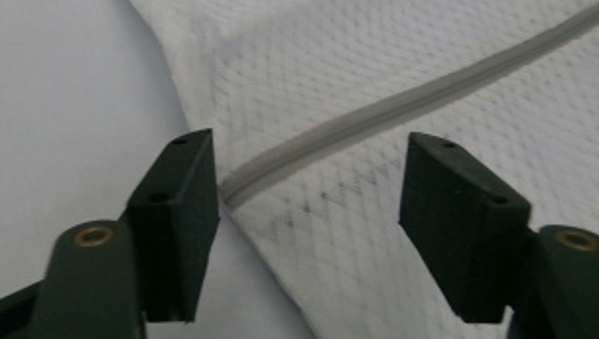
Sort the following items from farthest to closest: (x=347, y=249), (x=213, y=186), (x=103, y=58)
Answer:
1. (x=103, y=58)
2. (x=347, y=249)
3. (x=213, y=186)

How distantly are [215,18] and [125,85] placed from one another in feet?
0.154

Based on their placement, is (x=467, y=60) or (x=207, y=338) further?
(x=467, y=60)

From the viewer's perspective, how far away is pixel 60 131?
0.159 meters

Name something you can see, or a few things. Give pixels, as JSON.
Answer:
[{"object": "mesh", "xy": [475, 48]}]

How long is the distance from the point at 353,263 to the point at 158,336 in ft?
0.208

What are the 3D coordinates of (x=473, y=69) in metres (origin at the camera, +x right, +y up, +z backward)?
(0.072, 0.041, -0.181)

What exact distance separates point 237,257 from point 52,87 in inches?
4.21

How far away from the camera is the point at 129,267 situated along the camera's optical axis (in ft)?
0.215

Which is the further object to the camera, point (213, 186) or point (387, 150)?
point (387, 150)

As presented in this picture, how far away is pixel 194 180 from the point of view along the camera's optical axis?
8.8 centimetres

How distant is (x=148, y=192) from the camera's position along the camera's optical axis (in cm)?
7.9

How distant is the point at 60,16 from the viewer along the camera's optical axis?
0.190m

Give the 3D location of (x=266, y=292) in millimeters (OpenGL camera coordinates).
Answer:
(-10, -39, -133)

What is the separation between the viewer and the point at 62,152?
154mm

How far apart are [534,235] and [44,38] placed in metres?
0.199

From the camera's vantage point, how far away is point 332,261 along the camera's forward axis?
13.6cm

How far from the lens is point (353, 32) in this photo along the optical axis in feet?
0.612
